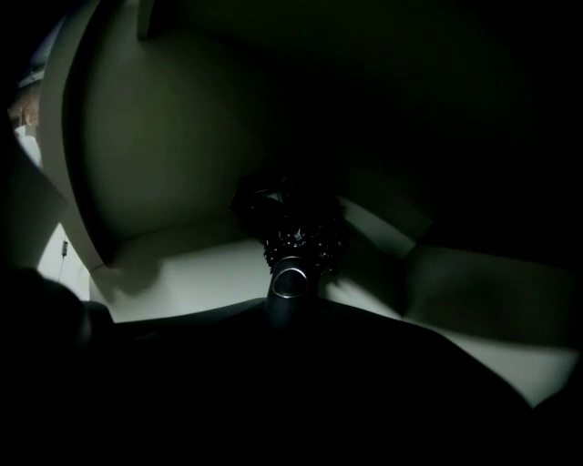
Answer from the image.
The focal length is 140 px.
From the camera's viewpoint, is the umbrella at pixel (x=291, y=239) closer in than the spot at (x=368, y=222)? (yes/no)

Yes.

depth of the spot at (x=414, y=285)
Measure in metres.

Maybe 0.163 metres.

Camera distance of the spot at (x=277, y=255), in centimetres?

Its depth is about 11.1 centimetres.

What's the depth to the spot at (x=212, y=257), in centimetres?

It's about 13.4 centimetres away.

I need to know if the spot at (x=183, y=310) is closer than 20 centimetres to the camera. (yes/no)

Yes.

